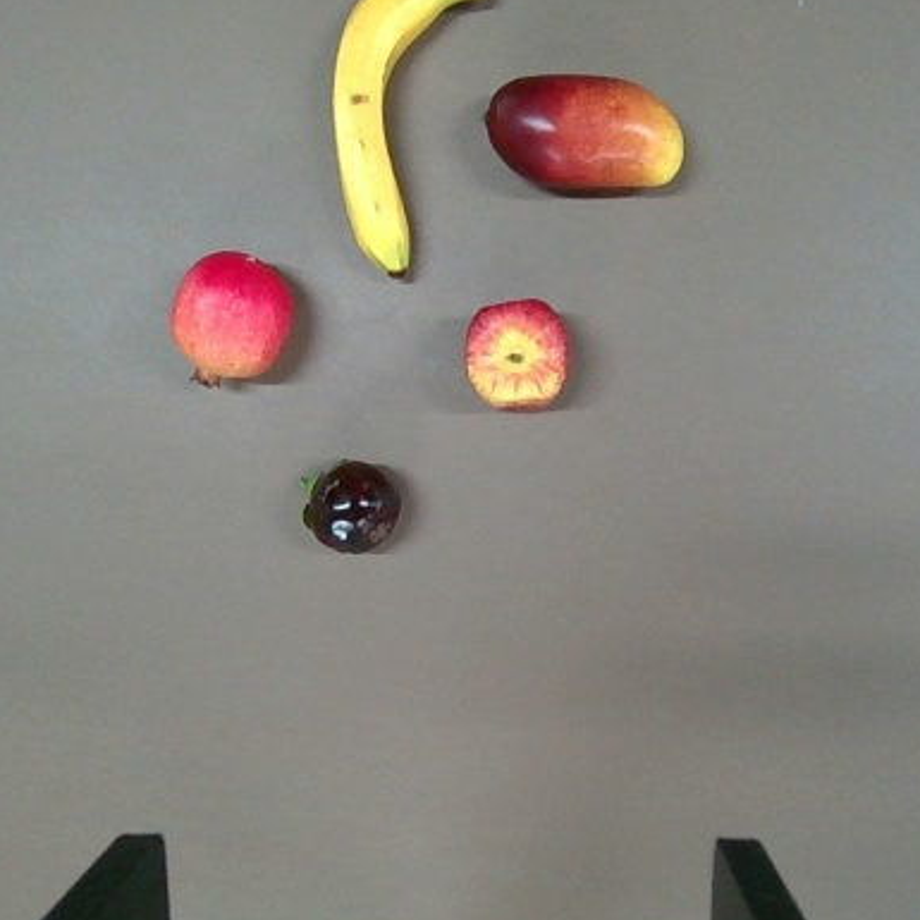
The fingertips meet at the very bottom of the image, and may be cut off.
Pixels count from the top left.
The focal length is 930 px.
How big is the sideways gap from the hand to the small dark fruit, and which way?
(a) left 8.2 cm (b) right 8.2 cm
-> (a)
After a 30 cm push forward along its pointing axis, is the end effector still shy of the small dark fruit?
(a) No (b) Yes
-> (b)
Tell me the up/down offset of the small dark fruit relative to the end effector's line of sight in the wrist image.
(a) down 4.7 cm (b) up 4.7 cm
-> (b)
